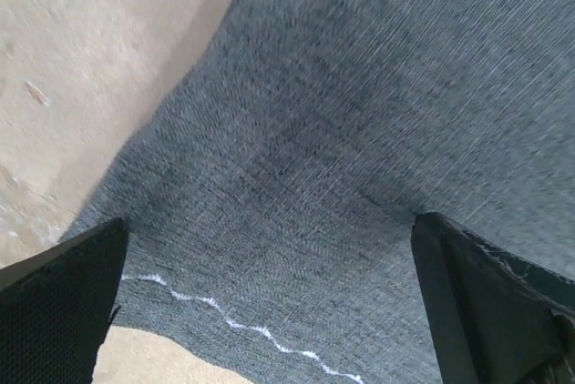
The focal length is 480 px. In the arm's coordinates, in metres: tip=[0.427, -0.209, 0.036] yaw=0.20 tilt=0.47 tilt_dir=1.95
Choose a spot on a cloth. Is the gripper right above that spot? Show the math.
Cloth: pixel (445, 72)
Going straight down, the gripper lands at: (284, 195)
Offset right in the image ≈ 0.050 m
Offset up in the image ≈ 0.045 m
Image right, in the arm's axes = (cos(yaw), sin(yaw)) = (cos(0.20), sin(0.20)) = (0.980, 0.199)
Image up, in the arm's axes = (-sin(yaw), cos(yaw)) = (-0.199, 0.980)
Move = offset right × image right + offset up × image up = 0.050 × (0.980, 0.199) + 0.045 × (-0.199, 0.980) = (0.040, 0.054) m
New position = tip + move = (0.427, -0.209) + (0.040, 0.054) = (0.467, -0.155) m
Length of the move = √(0.040² + 0.054²) = 0.067 m
Lined up (within 0.02 m)? 0.067 ≥ 0.02, so no
